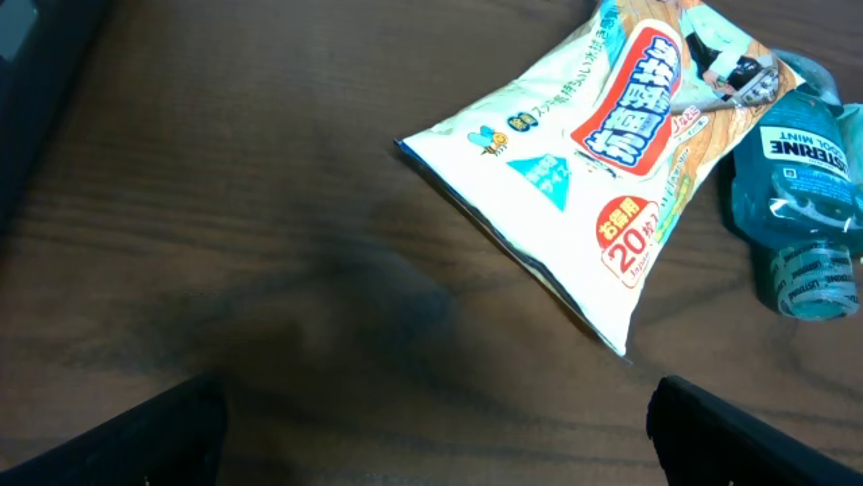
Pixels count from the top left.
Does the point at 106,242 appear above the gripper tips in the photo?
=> Yes.
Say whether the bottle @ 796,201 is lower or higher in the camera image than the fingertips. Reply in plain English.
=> The bottle @ 796,201 is higher in the camera image.
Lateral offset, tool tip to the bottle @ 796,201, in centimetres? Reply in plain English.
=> Measured sideways from the fingers, the position of the bottle @ 796,201 is 18.7 centimetres to the right.
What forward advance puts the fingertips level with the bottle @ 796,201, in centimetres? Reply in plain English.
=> Counting only the direction the gripper points, the bottle @ 796,201 is ahead of the jaw tips by 14.1 centimetres.
